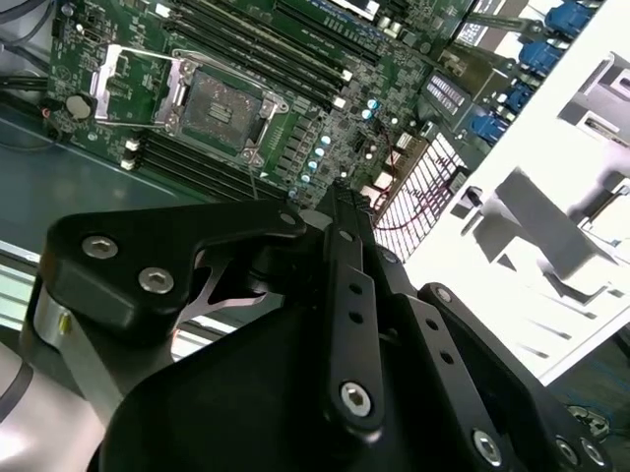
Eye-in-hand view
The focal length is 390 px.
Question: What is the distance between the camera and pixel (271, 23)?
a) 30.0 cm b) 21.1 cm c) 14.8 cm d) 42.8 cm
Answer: a

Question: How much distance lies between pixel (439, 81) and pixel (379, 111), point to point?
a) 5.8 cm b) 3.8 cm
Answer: a

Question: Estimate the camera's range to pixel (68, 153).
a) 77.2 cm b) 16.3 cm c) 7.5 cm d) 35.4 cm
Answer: d

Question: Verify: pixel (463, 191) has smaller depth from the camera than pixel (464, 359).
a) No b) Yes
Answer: a

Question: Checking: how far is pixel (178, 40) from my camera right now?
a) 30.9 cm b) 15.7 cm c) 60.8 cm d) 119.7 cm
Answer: a

